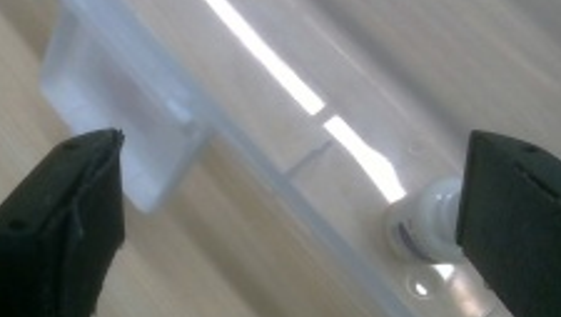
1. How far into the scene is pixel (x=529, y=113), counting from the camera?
261 mm or so.
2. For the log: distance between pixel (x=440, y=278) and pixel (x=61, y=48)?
My estimate is 182 mm.
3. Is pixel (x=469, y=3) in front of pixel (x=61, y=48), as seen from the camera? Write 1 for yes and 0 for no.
0
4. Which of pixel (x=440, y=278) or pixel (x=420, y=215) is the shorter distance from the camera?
Pixel (x=420, y=215) is nearer.
